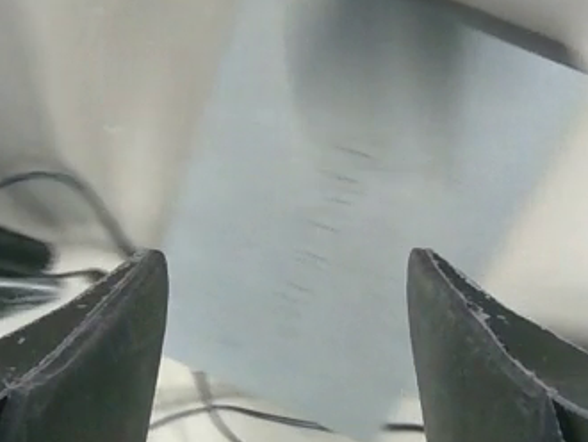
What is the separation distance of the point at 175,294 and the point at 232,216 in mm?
43

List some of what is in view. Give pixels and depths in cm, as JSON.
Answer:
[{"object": "box", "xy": [375, 196], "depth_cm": 21.7}]

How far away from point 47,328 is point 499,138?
5.62 inches

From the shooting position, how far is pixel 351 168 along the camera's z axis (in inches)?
8.43

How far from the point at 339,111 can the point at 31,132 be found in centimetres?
13.1

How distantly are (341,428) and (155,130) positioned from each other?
13.1 centimetres

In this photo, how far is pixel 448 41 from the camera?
18.8 cm

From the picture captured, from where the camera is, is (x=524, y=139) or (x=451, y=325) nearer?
(x=451, y=325)

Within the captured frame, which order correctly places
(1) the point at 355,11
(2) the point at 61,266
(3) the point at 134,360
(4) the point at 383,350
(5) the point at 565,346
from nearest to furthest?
(5) the point at 565,346, (3) the point at 134,360, (1) the point at 355,11, (4) the point at 383,350, (2) the point at 61,266

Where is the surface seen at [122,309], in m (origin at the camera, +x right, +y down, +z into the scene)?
(-0.027, 0.014, 0.111)

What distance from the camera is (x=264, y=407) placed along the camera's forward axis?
12.19 inches

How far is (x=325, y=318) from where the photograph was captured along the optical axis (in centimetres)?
24.6

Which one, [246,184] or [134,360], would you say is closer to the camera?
[134,360]

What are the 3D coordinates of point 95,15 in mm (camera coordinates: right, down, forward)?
(-69, -71, 237)

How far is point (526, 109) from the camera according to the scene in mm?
193

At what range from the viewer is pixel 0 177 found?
28.3 centimetres

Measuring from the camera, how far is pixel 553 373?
0.084 metres

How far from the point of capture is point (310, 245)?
9.17 inches
